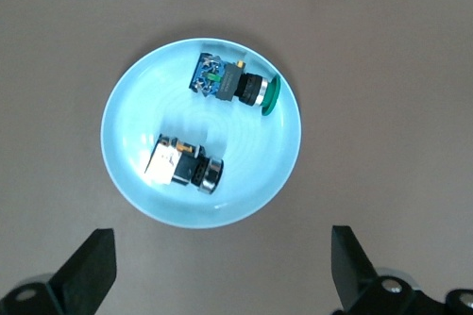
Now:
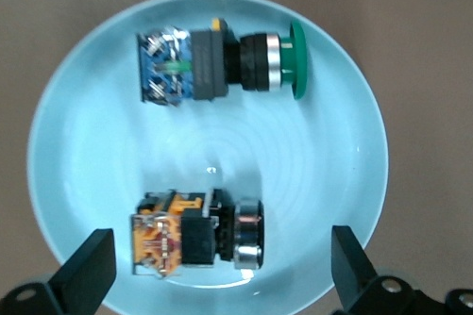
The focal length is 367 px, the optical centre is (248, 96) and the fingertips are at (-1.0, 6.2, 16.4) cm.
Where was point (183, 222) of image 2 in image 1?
[181, 157]
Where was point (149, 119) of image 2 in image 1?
[180, 95]
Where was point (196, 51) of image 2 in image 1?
[226, 74]
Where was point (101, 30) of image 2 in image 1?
[178, 43]
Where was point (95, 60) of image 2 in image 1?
[164, 54]
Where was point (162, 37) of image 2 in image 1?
[212, 59]
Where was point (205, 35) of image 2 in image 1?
[234, 67]
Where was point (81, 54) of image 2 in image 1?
[161, 50]
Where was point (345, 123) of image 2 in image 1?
[280, 136]
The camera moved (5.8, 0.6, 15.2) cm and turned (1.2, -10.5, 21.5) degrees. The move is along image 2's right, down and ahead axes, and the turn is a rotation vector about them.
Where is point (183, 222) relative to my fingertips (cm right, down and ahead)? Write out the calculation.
In image 1: (181, 157)
Lens distortion: small
Without the rotation = (181, 157) rotated by (-1.2, 10.5, -21.5) degrees = (275, 172)
Shift in x = 275 - 183 = 92 px
Pixels from centre = 275 - 248 = 27 px
Depth = (focal length × move right - pixels from centre × move ahead) / shift = (367 × 5.8 - 27 × 15.2) / 92 = (2128.6 - 410.4) / 92 = 1718.2 / 92 = 18.7 cm
Right of the camera = (x - centre x) × depth / focal length = (183 - 248) × 18.7 / 367 = -3.3 cm
Down from the camera = (y - centre y) × depth / focal length = (222 - 96) × 18.7 / 367 = 6.4 cm
Offset = (right, down, depth) - fingertips = (-3.3, 6.4, 18.7) - (-1.0, 6.2, 16.4) = (-2.3, 0.2, 2.3) cm
Between the fingers? no
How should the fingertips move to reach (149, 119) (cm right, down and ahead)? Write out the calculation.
In image 1: (180, 95)
Lens distortion: small
Without the rotation = (180, 95) rotated by (-1.2, 10.5, -21.5) degrees = (252, 115)
Shift in x = 252 - 149 = 103 px
Pixels from centre = 252 - 248 = 4 px
Depth = (focal length × move right - pixels from centre × move ahead) / shift = (367 × 5.8 - 4 × 15.2) / 103 = (2128.6 - 60.8) / 103 = 2067.8 / 103 = 20.1 cm
Right of the camera = (x - centre x) × depth / focal length = (149 - 248) × 20.1 / 367 = -5.4 cm
Down from the camera = (y - centre y) × depth / focal length = (119 - 96) × 20.1 / 367 = 1.3 cm
Offset = (right, down, depth) - fingertips = (-5.4, 1.3, 20.1) - (-1.0, 6.2, 16.4) = (-4.4, -4.9, 3.7) cm
Between the fingers? no
